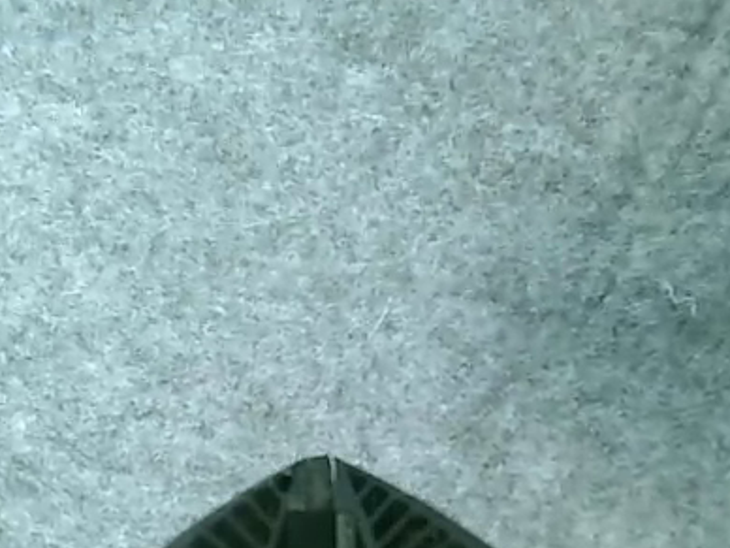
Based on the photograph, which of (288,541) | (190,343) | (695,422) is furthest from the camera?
(190,343)

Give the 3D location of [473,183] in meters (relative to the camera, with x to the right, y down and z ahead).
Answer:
(0.023, -0.019, 0.183)

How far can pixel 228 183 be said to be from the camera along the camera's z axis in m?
0.193

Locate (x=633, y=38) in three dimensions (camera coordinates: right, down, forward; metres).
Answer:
(0.054, -0.047, 0.175)

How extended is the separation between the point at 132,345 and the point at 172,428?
0.022 m

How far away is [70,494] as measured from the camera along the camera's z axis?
8.10 inches

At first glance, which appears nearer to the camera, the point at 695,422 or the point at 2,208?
the point at 695,422

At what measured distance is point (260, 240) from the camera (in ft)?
0.631

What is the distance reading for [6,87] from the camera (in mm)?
200

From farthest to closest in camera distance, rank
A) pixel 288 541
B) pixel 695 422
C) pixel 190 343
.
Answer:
pixel 190 343, pixel 695 422, pixel 288 541

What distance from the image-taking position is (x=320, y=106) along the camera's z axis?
187 millimetres

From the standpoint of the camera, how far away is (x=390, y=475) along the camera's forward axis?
19.2 cm

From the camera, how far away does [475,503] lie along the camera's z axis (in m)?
0.188

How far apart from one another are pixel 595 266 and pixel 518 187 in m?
0.023

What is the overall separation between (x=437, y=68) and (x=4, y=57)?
99 mm

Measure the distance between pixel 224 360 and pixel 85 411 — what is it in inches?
1.48

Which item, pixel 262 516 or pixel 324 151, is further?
pixel 324 151

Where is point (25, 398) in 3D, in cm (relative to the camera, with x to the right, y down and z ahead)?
(-8.2, 3.0, 20.6)

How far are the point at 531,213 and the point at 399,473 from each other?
6.5cm

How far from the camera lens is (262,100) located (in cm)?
18.9

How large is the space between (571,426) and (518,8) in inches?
3.48

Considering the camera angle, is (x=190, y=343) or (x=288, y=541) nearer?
(x=288, y=541)

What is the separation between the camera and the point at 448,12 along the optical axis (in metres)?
0.181
